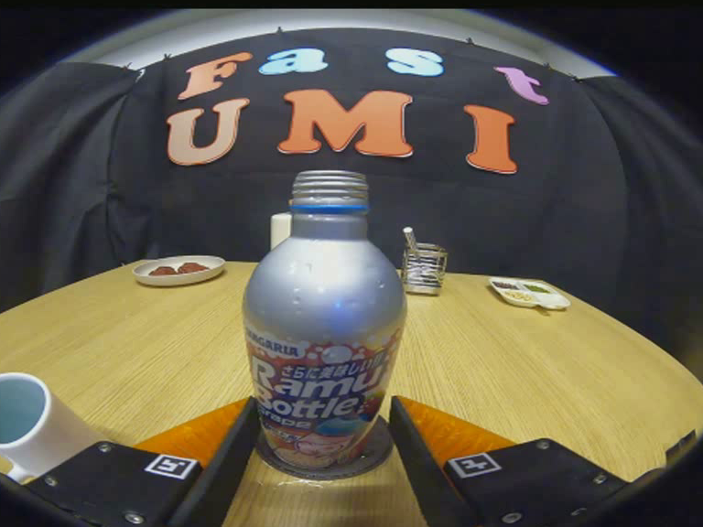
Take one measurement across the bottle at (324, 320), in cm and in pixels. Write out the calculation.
True span ~ 5.9 cm
Edge pixels: (243, 300), (399, 340)
Span in pixels = sqrt((399 - 243)**2 + (340 - 300)**2) = 161 px
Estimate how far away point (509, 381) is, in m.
0.238
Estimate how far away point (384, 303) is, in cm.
10.0
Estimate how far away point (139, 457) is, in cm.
7.3
